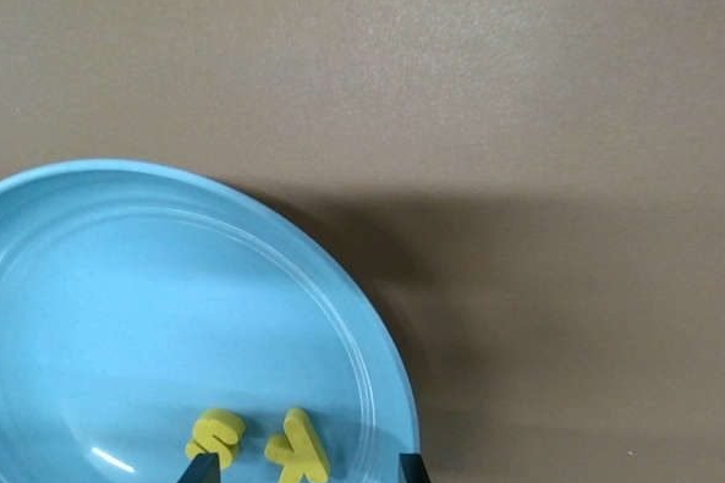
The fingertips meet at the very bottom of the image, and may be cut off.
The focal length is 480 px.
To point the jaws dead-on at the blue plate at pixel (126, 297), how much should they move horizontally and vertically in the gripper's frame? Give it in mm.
It's 70 mm to the left and 60 mm up in the gripper's frame.
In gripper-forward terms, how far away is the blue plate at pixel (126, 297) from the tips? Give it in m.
About 0.020 m along the axis.
